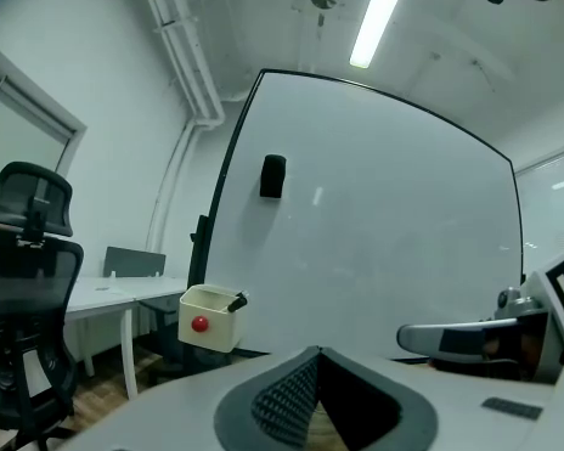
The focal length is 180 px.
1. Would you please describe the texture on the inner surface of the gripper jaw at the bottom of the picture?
A dark, crosshatched texture
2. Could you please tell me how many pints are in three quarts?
Six pints
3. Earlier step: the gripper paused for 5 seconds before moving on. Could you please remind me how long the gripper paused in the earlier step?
5 seconds
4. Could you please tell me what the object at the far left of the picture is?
It is a black office chair with a headrest.
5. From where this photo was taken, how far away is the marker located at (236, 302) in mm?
About 322 mm
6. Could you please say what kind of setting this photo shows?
An indoor office or workspace
